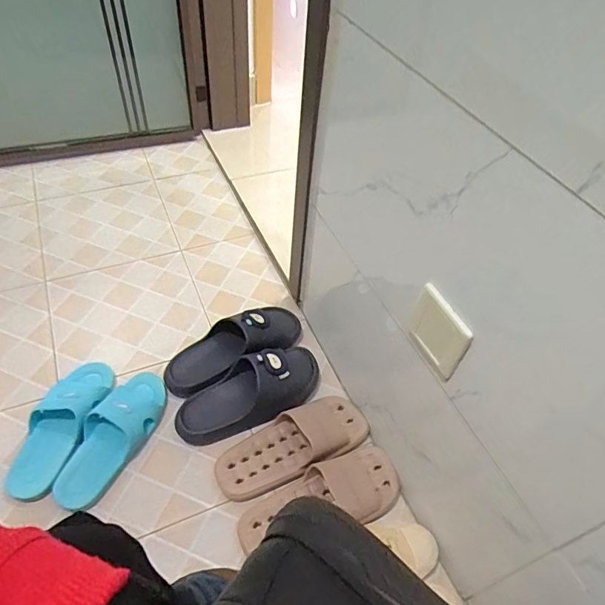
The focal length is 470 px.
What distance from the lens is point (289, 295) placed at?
41.23 inches

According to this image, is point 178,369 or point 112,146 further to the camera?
point 112,146

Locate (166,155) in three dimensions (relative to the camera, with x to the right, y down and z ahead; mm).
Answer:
(-404, -437, 1390)

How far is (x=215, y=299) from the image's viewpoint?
1.049 m

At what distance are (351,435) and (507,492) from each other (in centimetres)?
26.1

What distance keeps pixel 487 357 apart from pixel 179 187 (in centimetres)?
93.7

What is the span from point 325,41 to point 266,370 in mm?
521

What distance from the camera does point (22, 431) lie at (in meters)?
0.836

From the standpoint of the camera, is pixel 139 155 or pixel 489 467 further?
pixel 139 155

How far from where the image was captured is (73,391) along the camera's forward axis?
837 mm

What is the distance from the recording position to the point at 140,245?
46.16 inches

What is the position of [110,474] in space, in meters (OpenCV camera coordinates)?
(-0.326, 0.292, 0.793)

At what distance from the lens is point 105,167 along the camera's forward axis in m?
1.374

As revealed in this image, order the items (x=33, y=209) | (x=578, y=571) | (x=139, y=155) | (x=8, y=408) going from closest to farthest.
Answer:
(x=578, y=571)
(x=8, y=408)
(x=33, y=209)
(x=139, y=155)

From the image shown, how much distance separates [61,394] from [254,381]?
34.2cm

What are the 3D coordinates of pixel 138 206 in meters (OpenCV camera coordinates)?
(-0.437, -0.255, 1.244)

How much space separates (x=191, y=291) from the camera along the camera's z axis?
1.063 metres

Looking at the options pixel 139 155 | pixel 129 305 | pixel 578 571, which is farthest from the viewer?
pixel 139 155

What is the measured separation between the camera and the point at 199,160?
1403mm

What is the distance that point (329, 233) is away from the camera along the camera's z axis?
891mm

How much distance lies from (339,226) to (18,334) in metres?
0.709

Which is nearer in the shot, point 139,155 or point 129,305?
point 129,305

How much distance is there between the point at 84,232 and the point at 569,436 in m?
1.174
